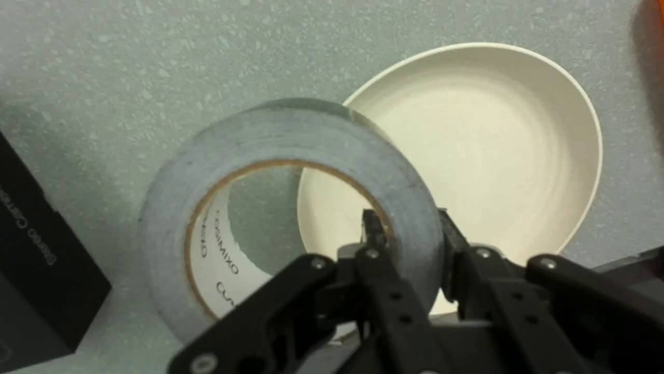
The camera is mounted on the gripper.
Depth estimate for the spot at pixel x=570, y=235, please. [cm]
=> 34
Nearer to camera: the spot at pixel x=120, y=102, or the spot at pixel x=453, y=332?
=> spot at pixel x=453, y=332
distance from camera to the spot at pixel x=389, y=264 in cm?
=> 12
